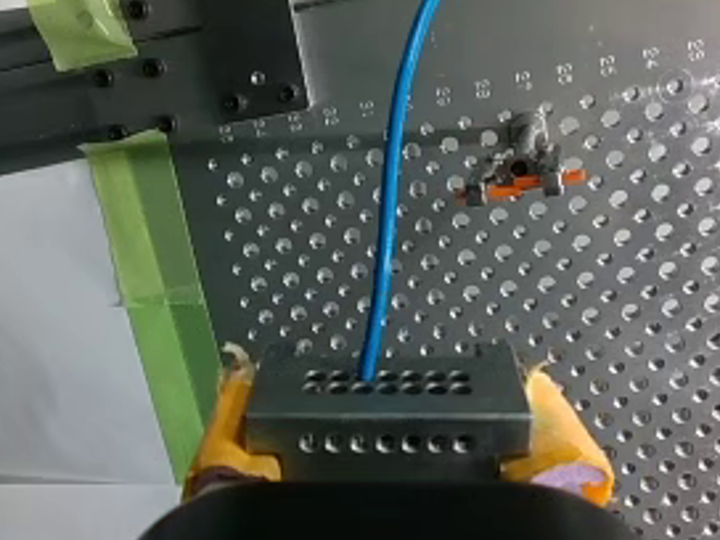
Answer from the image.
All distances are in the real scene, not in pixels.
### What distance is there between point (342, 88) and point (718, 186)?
about 19.3 cm

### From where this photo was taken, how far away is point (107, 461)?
about 51.3 cm

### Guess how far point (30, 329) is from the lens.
about 49.9 cm

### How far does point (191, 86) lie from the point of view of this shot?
about 43.2 cm

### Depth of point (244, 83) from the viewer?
about 42.2 cm

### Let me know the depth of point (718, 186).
about 38.9 cm

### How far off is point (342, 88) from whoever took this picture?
about 41.6 cm

